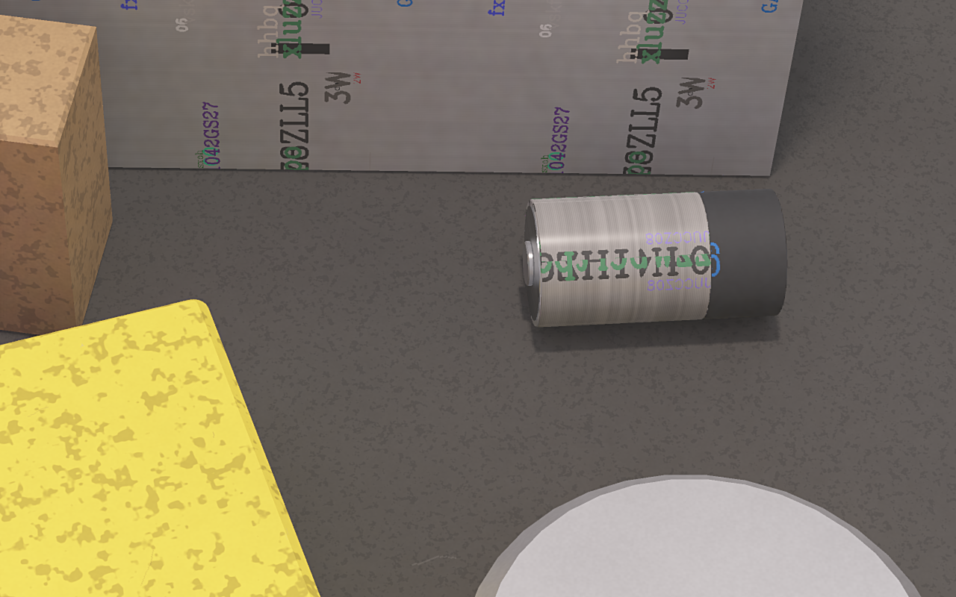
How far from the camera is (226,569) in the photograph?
0.460 metres

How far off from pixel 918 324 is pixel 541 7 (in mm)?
102

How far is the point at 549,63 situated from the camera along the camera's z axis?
0.549m

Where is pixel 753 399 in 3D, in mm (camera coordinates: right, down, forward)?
(55, 20, 537)

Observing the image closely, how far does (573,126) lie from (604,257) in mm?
44

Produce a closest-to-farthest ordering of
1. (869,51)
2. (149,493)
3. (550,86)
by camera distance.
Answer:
1. (149,493)
2. (550,86)
3. (869,51)

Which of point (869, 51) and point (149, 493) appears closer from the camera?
point (149, 493)

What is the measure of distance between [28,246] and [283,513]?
8.6cm

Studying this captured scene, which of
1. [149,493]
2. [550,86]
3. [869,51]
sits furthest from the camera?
[869,51]

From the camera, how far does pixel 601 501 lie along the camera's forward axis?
476mm

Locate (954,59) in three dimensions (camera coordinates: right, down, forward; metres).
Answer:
(0.108, -0.054, 0.604)

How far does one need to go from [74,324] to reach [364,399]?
2.36 inches

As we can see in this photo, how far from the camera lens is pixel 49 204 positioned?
508 mm

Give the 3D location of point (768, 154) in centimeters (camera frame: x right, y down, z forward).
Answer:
(6.2, -3.1, 57.1)

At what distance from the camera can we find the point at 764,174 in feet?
1.890

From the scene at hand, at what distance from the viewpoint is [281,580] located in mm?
459

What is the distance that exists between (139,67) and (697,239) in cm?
11.9

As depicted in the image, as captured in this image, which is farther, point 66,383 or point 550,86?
point 550,86

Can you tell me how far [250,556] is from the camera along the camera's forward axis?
1.515 ft

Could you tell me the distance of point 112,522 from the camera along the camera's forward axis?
465 mm

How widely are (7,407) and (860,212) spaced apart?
0.194m

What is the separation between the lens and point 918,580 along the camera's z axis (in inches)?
20.09
